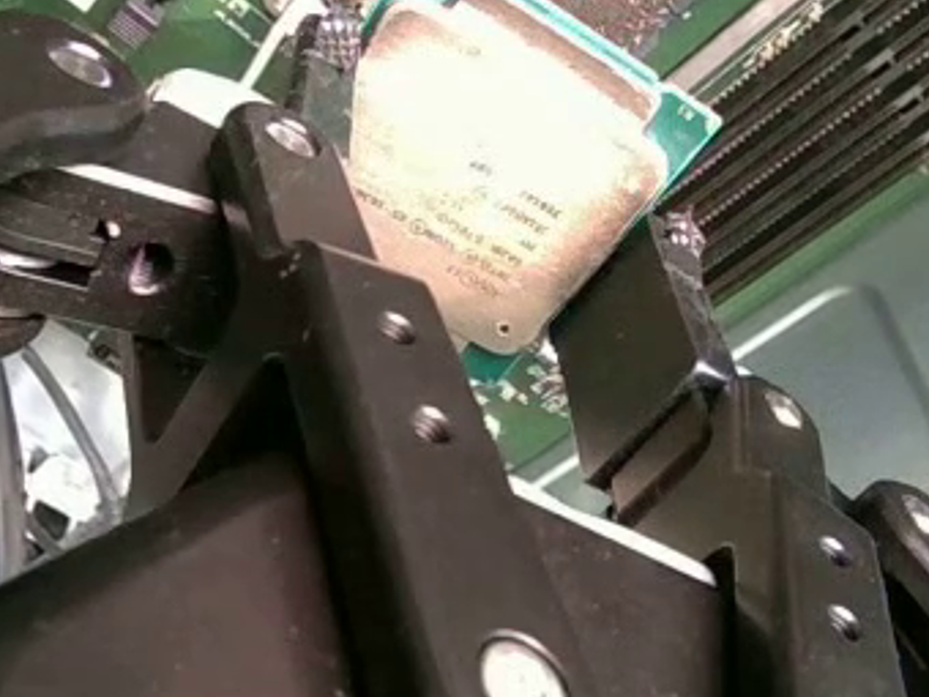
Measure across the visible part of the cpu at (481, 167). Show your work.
Real span ≈ 4.1 cm
Opposite edges: (356, 83), (607, 253)
Span in the image = √((607 − 356)² + (253 − 83)²) = 303 px
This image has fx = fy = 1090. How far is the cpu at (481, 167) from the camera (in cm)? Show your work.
Depth = focal length × real span / span in the image = 1090 × 4.1 / 303 = 14.7 cm
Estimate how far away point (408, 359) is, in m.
0.091
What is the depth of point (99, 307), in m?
0.115
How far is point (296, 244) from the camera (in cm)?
10.1
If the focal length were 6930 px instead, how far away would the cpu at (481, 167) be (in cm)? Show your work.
Depth = focal length × real span / span in the image = 6930 × 4.1 / 303 = 93.8 cm
